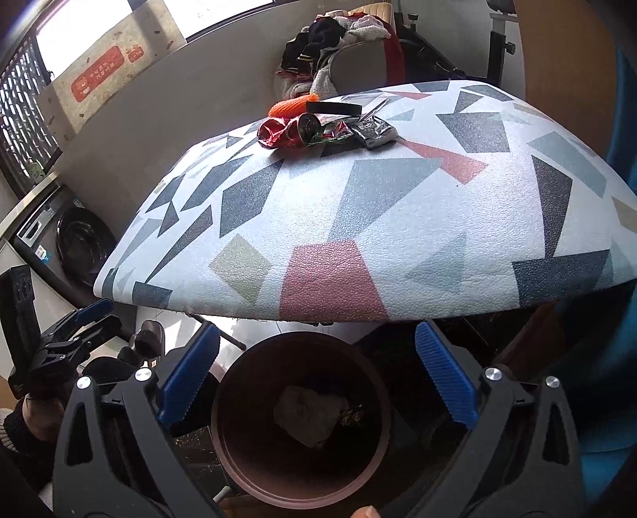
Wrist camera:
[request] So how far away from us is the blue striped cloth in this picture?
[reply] not in view
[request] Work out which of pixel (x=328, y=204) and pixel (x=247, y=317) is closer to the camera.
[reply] pixel (x=247, y=317)
